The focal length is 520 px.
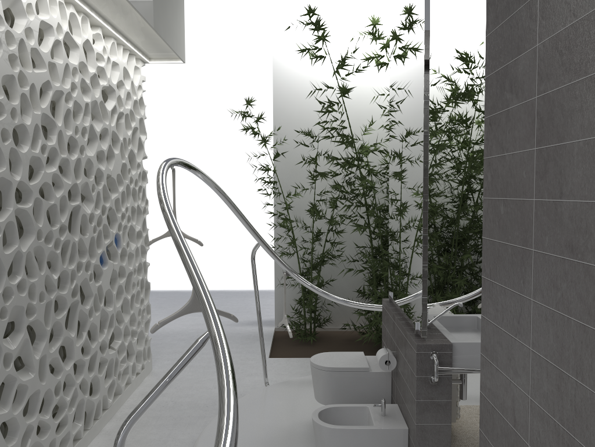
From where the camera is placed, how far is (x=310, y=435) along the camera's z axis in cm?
355

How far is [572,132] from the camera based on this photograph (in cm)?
117

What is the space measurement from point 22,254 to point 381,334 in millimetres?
4081

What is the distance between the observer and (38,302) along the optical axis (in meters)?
3.04

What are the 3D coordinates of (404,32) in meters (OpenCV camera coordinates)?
(0.68, -1.22, 3.29)

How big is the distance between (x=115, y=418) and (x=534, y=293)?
3784mm

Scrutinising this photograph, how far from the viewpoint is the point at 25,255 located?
9.54 ft

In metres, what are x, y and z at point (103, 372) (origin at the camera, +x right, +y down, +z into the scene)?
(-1.52, 1.16, 4.04)

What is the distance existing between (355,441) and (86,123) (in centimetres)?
286

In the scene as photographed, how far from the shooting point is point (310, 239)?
690 cm

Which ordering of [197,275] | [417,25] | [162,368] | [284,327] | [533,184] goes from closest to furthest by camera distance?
[533,184], [197,275], [417,25], [162,368], [284,327]

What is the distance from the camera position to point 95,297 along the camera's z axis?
392 centimetres

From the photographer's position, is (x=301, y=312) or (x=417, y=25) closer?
(x=417, y=25)

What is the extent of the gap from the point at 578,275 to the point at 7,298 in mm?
2738

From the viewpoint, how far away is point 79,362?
144 inches

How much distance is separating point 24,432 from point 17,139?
1.66 metres

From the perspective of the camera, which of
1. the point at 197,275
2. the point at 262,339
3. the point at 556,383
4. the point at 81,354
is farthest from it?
the point at 262,339

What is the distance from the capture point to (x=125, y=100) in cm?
470

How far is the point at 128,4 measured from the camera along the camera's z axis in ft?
12.0

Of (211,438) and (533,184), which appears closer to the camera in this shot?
(533,184)

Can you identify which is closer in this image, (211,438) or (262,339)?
(211,438)

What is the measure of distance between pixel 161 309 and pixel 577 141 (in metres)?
7.64

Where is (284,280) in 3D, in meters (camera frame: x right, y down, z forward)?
(-0.12, 0.53, 4.79)
